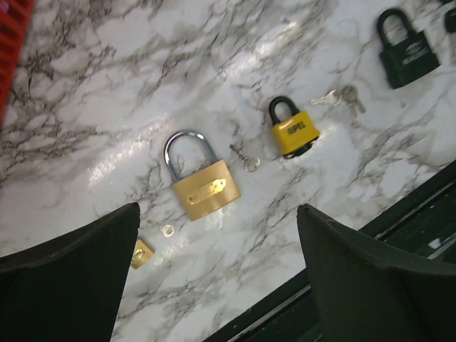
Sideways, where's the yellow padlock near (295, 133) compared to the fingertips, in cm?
8.0 centimetres right
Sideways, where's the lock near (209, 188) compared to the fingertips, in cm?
1.7 centimetres left
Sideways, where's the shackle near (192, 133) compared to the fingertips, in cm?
3.7 centimetres left
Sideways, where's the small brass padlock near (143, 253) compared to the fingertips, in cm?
9.6 centimetres left
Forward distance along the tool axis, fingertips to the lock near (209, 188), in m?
0.113 metres
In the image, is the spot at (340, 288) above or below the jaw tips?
below
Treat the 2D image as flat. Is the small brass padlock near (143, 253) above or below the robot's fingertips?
below
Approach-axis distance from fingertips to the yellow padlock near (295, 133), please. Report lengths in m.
0.154 metres
